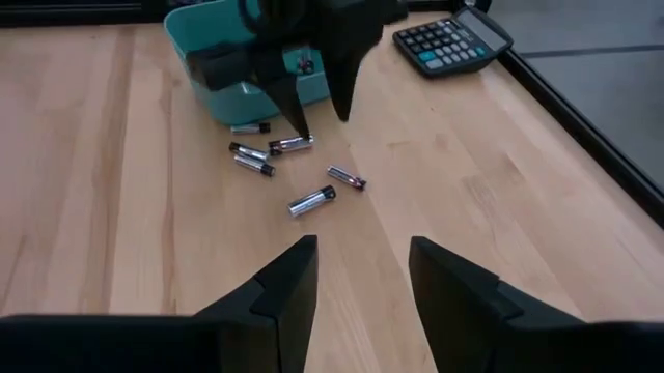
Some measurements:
To be level with the group @ [310, 200], the gripper must still advance 0.20 m.
With respect to the fingers, the group @ [310, 200] is located on the left.
